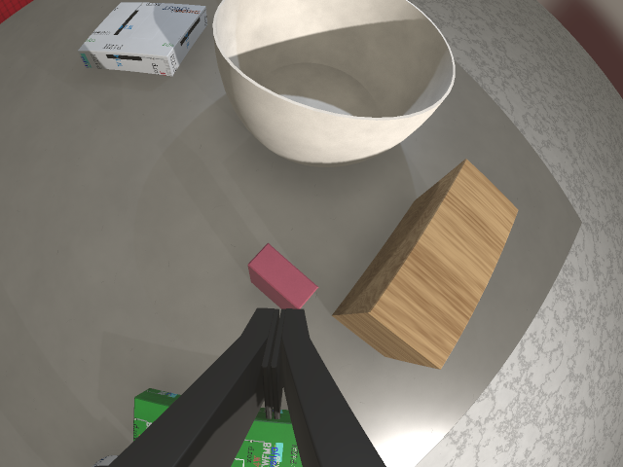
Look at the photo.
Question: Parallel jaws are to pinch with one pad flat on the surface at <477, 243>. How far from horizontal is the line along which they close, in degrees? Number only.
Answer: 90

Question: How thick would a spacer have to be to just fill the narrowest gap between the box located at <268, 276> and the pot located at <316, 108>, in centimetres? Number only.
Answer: 8.0

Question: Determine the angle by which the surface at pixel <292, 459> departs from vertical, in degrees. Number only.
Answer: 90

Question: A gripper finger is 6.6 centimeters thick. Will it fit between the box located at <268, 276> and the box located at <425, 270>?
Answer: No.

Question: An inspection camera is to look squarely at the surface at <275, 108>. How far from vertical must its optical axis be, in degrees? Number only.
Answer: 89

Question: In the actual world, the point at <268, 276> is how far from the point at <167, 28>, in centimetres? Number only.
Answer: 33.1

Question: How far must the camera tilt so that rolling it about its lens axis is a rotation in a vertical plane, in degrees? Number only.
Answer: 72

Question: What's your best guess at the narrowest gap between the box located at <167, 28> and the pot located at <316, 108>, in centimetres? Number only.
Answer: 8.5

